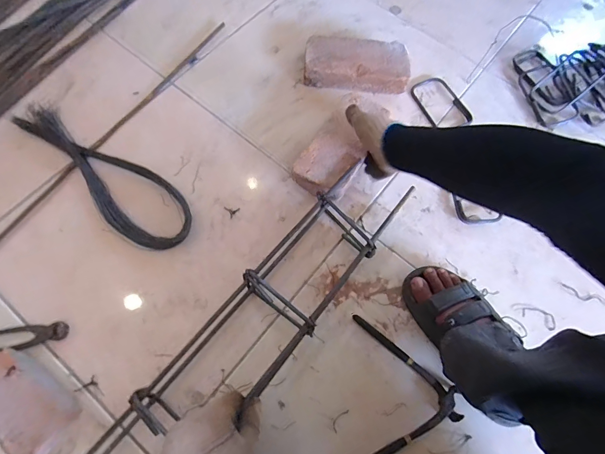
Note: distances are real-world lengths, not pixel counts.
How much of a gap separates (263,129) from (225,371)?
1.525 ft

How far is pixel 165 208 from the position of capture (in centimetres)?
63.0

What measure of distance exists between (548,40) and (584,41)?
98 mm

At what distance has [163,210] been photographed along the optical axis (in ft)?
2.06

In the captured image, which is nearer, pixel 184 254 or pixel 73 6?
pixel 184 254

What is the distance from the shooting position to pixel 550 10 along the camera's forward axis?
834 mm

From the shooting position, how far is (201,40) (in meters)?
0.79

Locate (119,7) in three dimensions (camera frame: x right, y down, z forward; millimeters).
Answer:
(-435, -521, 810)

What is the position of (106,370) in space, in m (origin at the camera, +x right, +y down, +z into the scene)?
(-0.315, 0.230, 0.545)

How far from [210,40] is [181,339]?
2.136 feet

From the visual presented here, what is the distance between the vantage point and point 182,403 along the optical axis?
0.53m

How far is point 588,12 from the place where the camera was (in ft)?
2.81

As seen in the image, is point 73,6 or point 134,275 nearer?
point 134,275

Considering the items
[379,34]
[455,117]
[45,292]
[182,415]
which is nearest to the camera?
[182,415]

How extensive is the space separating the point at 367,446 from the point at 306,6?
3.029 feet

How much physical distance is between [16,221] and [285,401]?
58.8 cm

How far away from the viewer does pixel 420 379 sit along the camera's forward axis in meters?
0.55

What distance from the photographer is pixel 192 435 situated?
40.3 cm

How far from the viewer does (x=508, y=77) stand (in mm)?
769

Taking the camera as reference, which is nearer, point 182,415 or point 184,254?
point 182,415

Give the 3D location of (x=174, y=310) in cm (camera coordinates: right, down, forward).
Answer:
(-21.9, 14.2, 58.0)

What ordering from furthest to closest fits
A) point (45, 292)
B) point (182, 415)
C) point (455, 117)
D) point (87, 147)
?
point (455, 117), point (87, 147), point (45, 292), point (182, 415)

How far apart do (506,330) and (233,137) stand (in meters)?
0.59
